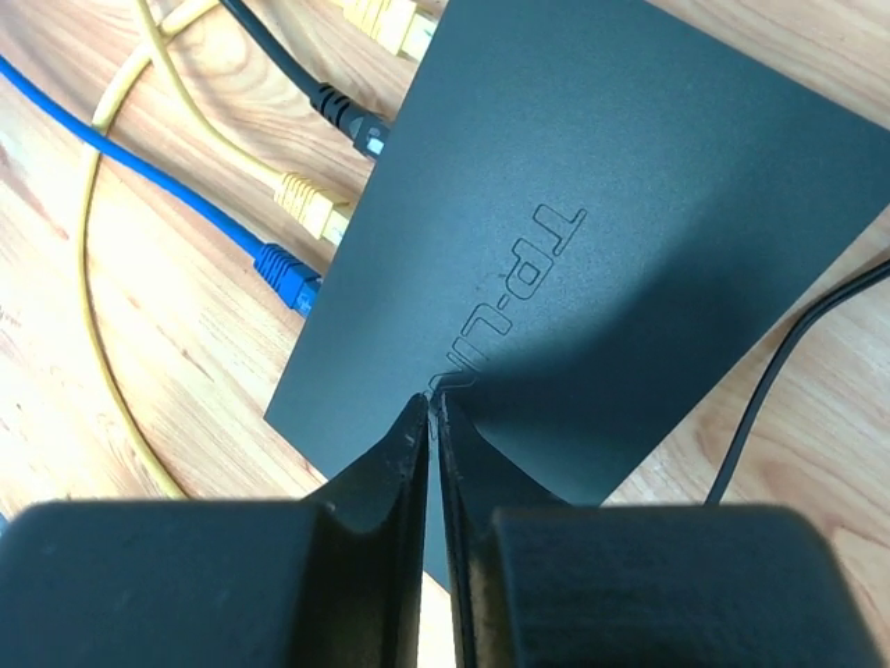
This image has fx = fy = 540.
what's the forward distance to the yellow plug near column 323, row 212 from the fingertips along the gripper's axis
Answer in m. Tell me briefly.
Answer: Roughly 0.051 meters ahead of the tips.
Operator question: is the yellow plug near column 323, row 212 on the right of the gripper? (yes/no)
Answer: No.
